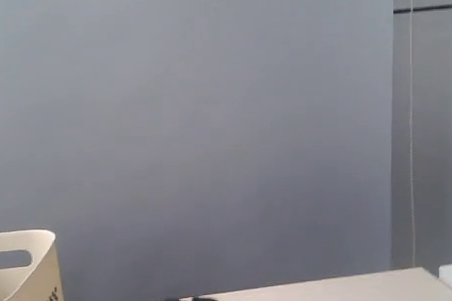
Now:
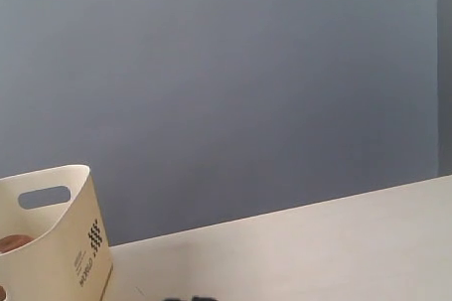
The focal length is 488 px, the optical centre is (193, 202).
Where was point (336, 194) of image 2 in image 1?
[294, 277]
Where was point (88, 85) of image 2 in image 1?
[63, 152]
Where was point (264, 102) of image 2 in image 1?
[231, 183]
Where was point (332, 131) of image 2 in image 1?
[293, 216]
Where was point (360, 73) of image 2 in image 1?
[321, 165]
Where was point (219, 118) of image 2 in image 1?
[187, 194]
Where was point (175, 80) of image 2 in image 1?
[148, 155]
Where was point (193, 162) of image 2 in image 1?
[158, 234]
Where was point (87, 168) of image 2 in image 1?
[53, 234]
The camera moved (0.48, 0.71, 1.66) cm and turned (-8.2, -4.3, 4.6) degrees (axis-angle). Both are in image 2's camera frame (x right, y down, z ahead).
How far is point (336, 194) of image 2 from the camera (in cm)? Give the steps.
Same point in image 1: (294, 277)
Lens distortion: small
Without the rotation = (294, 277) rotated by (8.2, 4.3, -4.6) degrees = (335, 198)
Shift in y = 198 - 194 = 4 px, too small to triangulate
Depth by eye ≈ 102.5 cm
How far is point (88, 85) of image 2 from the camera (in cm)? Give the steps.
Same point in image 1: (63, 152)
Lens distortion: small
Without the rotation = (63, 152) rotated by (8.2, 4.3, -4.6) degrees = (93, 91)
Shift in y = 91 - 85 = 6 px, too small to triangulate
Depth by eye ≈ 94.4 cm
